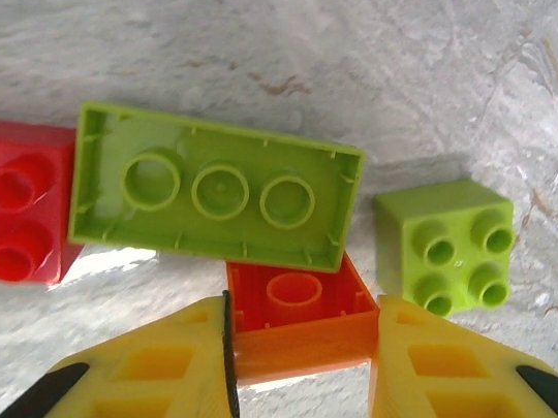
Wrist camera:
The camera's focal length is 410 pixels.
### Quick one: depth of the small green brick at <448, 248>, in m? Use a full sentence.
Looking through the camera, the small green brick at <448, 248> is about 0.101m away.

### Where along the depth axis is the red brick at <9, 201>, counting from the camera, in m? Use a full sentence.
The z-distance from the camera to the red brick at <9, 201> is 0.082m.

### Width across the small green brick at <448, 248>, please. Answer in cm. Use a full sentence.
The small green brick at <448, 248> is roughly 3.5cm across.

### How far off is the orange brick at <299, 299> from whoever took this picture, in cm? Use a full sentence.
From where the picture was taken, the orange brick at <299, 299> is about 9.0cm away.

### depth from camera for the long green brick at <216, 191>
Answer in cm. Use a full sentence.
Measured from the camera, the long green brick at <216, 191> is 9.0cm away.

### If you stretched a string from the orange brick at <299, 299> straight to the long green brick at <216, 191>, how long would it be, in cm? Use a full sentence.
Measured point to point, the orange brick at <299, 299> and the long green brick at <216, 191> are 3.0cm apart.

